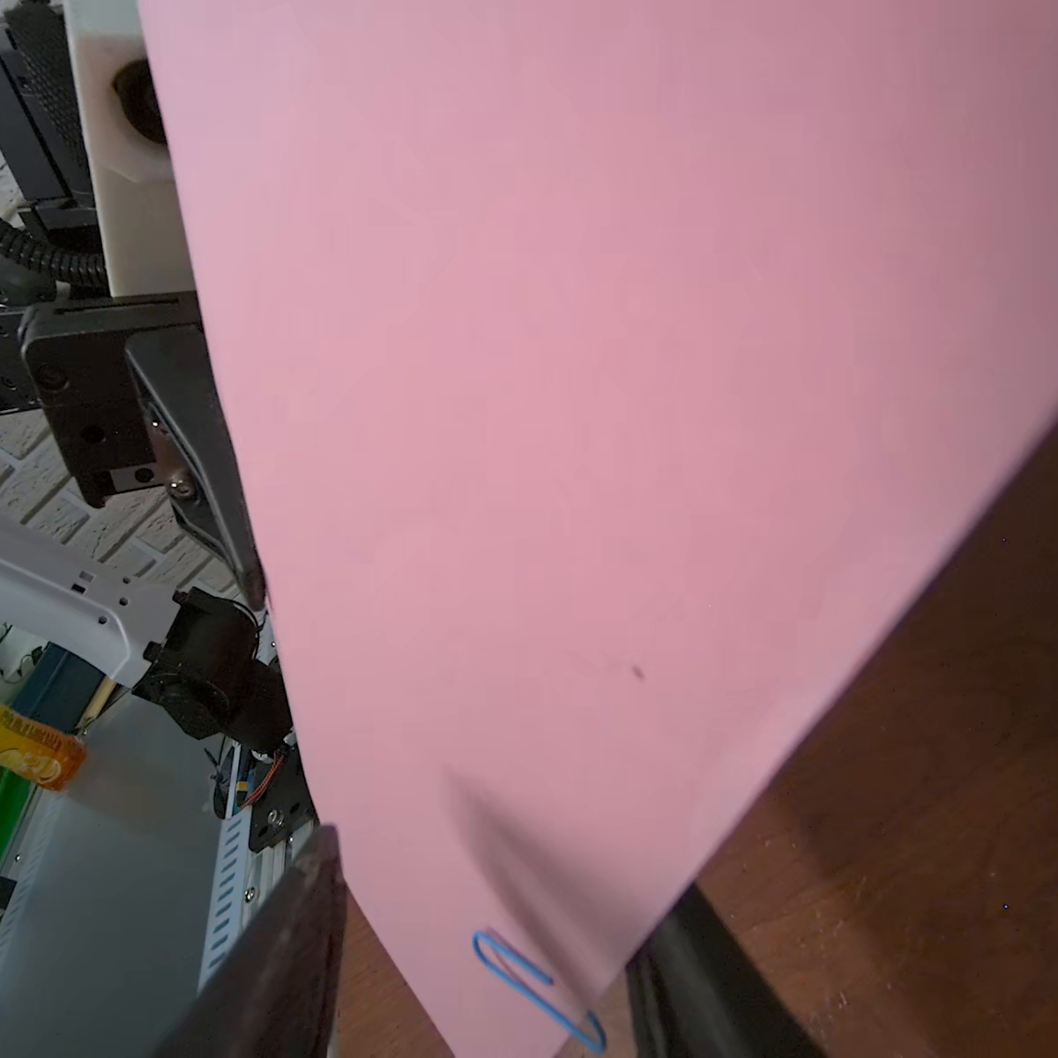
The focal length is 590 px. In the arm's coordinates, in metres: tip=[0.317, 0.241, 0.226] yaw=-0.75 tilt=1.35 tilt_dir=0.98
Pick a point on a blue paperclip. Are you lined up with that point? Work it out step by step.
Blue paperclip: at (540, 990)
Where the gripper would land if lowered straight down: (499, 864)
Gap right in the picture ≈ -0.010 m (as if seen from straight overhead; perspective puts the point's pixel right of the landing spot)
Gap up in the picture ≈ -0.010 m
Picture right, in the arm's axes = (cos(yaw), sin(yaw)) = (cos(-0.75), sin(-0.75)) = (0.732, -0.682)
Picture up, in the arm's axes = (-sin(yaw), cos(yaw)) = (0.682, 0.732)
Move = gap right * picture right + gap up * picture up = -0.010 * (0.732, -0.682) + (-0.010) * (0.682, 0.732) = (-0.014, 0.000) m
Goal = tip + move = (0.317, 0.241) + (-0.014, 0.000) = (0.303, 0.241) m
Distance to move = sqrt((-0.014)^2 + 0.000^2) = 0.014 m
Lined up (within 0.02 m)? 0.014 < 0.02, so yes
